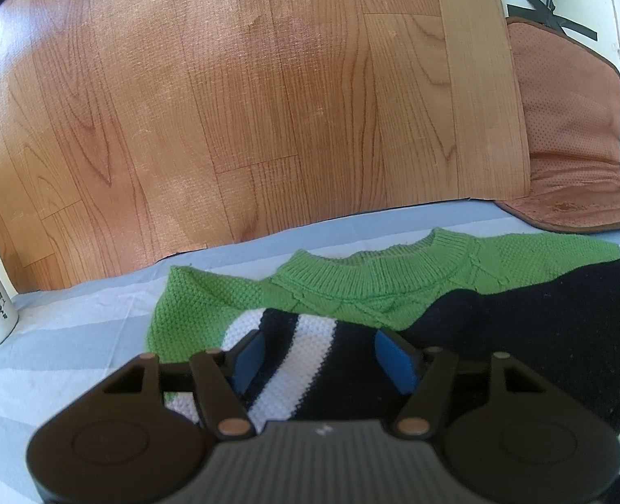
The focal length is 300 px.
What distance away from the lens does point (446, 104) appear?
0.931 ft

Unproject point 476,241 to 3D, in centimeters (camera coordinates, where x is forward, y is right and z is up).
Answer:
(22.0, 13.5, 1.0)

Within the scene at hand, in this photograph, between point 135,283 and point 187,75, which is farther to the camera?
point 135,283

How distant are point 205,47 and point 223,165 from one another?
0.420 feet

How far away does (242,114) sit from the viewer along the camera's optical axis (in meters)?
0.274

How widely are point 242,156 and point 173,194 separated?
0.088 meters

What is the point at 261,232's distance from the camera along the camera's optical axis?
335 mm

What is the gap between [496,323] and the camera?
142mm

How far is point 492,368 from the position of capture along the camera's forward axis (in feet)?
0.245

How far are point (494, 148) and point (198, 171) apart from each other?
336mm

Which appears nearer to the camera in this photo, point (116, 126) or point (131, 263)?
point (116, 126)

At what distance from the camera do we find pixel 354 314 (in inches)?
7.36

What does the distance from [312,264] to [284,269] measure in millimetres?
21

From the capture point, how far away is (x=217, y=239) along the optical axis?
1.088ft

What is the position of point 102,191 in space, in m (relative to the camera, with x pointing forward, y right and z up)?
(0.288, -0.242, 0.073)

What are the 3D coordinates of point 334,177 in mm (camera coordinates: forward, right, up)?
(319, 26, 81)

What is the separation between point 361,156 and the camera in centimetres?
31.1

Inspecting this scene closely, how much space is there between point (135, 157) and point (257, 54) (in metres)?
0.166

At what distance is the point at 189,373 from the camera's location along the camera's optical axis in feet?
0.284

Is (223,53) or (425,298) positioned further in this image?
(223,53)

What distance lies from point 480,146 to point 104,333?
43.9 cm
